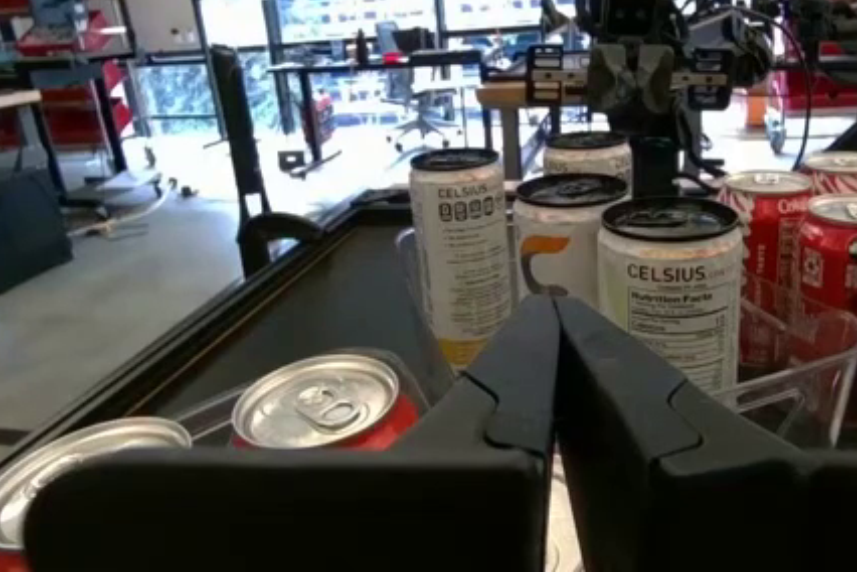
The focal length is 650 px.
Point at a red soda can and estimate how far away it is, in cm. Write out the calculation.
Position in the image: (328, 401)
Edges: (238, 400), (413, 403)
Span in pixels = √((413 − 238)² + (403 − 400)²) = 175 px
Physical span ≈ 6.5 cm
Depth = focal length × physical span ÷ span in pixels = 650 × 6.5 ÷ 175 = 24.1 cm
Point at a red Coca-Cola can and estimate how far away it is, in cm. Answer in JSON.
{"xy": [845, 172], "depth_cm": 42.9}
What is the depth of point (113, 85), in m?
3.738
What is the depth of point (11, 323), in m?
2.660
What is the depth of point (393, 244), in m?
0.742
